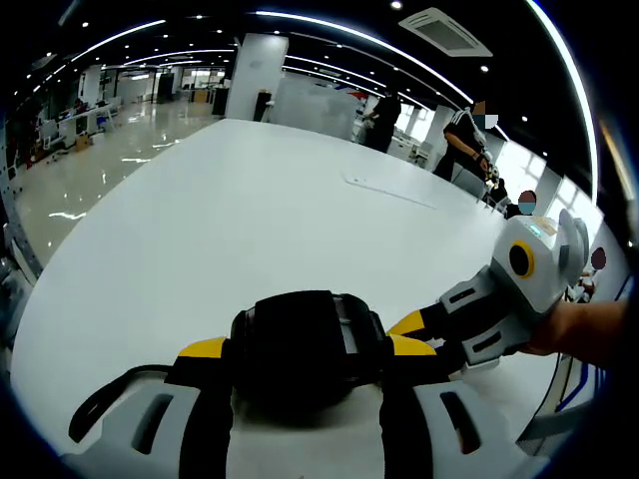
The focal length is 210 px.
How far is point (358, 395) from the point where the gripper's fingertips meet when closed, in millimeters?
69

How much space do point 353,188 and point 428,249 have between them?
0.213 metres

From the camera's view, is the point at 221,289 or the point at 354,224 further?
the point at 354,224

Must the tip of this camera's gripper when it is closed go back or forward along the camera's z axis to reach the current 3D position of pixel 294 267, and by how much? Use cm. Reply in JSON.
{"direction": "forward", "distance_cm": 10.6}

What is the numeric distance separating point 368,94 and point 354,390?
6.768m

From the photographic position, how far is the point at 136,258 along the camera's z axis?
160 mm

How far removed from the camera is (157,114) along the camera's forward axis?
3.241 meters

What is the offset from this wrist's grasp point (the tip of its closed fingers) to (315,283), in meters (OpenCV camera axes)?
(-0.005, -0.017, 0.097)

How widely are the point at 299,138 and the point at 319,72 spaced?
6.014 meters

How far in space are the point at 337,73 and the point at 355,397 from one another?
6836mm

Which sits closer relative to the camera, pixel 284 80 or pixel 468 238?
pixel 468 238

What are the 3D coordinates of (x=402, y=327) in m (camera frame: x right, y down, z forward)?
(0.072, 0.071, 0.157)

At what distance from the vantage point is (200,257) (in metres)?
0.194

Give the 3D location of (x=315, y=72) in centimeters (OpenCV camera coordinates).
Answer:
(-4.5, -495.9, 467.6)

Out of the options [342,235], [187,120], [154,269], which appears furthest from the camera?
[187,120]

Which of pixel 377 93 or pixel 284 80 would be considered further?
pixel 377 93

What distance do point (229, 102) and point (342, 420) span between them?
5.072m

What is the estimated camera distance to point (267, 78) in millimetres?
3414

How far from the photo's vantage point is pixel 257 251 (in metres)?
0.225

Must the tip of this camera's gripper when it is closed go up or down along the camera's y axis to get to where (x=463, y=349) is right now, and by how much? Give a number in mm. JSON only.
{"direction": "down", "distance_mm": 25}

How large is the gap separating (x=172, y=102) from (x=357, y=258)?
630.5 cm

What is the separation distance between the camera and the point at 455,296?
0.483 ft

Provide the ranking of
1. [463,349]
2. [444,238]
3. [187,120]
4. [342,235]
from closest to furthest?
[463,349] < [342,235] < [444,238] < [187,120]

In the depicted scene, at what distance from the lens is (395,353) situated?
8.4cm

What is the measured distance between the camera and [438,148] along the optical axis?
13.663 ft

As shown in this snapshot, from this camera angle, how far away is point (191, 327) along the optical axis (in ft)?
0.447

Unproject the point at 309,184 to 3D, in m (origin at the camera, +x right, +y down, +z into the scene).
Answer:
(-0.015, -0.115, 0.404)
